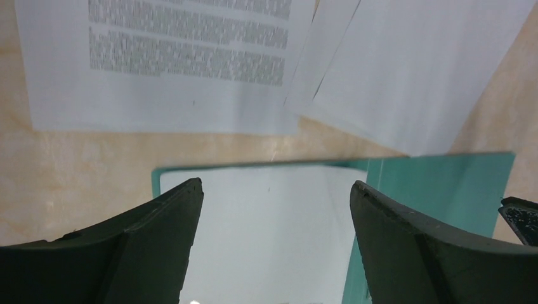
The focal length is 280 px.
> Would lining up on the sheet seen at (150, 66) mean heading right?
no
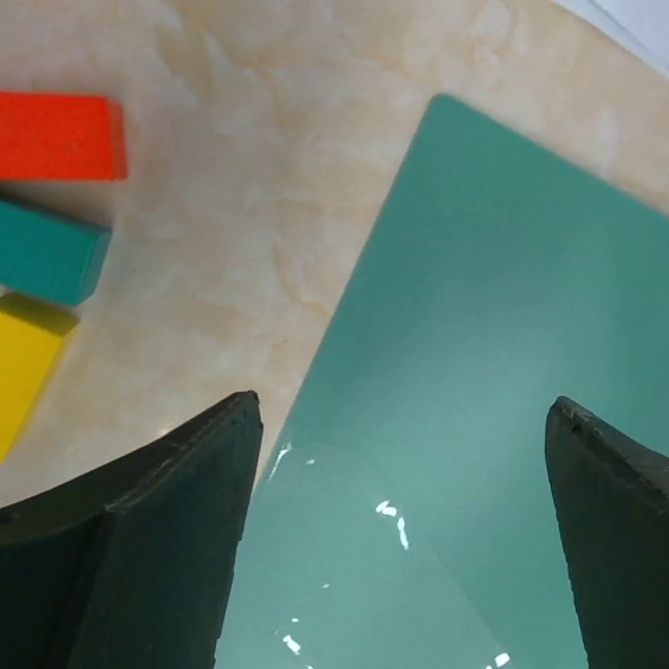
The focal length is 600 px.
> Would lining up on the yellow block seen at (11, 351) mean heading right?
no
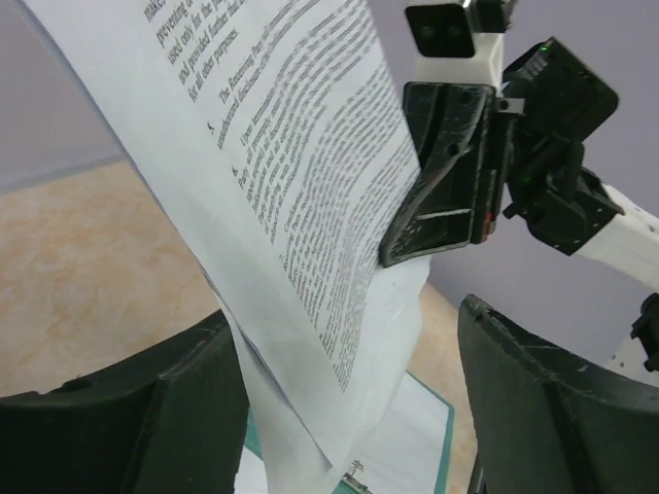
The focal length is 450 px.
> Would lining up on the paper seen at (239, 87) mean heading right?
no
